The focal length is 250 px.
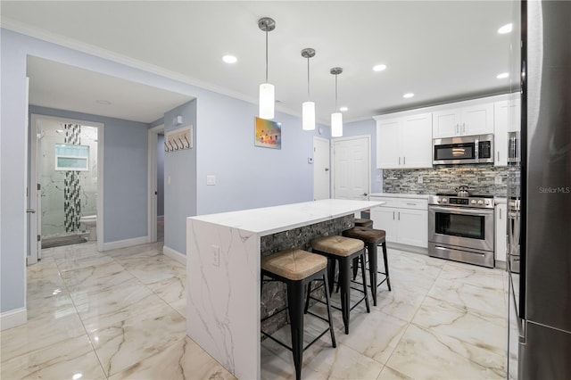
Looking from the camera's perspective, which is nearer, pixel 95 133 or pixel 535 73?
pixel 535 73

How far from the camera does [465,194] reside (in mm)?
3953

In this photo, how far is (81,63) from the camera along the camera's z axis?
8.11 ft

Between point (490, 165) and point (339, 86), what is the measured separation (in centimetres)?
270

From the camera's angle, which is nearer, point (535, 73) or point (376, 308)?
point (535, 73)

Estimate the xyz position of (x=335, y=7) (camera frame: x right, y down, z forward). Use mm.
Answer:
(381, -1405, 1942)

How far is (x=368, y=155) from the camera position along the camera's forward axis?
5219mm

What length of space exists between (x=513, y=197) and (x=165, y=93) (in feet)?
11.4

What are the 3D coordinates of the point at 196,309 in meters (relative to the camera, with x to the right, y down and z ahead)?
(-0.66, 0.89, 1.87)

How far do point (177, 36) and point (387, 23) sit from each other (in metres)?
1.86

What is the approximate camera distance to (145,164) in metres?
4.82

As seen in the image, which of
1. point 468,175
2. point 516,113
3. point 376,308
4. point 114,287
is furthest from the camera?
point 468,175

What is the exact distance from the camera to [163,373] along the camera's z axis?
1604 millimetres

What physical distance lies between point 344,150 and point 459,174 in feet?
7.18

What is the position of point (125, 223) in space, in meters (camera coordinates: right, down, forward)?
(-2.91, 0.61, 4.59)

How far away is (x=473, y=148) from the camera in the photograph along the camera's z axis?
3.83m

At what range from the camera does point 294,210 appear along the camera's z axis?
88.0 inches

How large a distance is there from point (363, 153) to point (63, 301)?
16.7 ft

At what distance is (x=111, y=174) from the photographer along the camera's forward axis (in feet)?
14.4

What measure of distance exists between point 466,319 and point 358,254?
1174mm

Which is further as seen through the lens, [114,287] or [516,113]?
[114,287]

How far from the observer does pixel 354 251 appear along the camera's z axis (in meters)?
2.00

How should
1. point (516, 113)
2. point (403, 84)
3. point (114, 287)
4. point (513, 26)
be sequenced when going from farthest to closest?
1. point (403, 84)
2. point (114, 287)
3. point (513, 26)
4. point (516, 113)
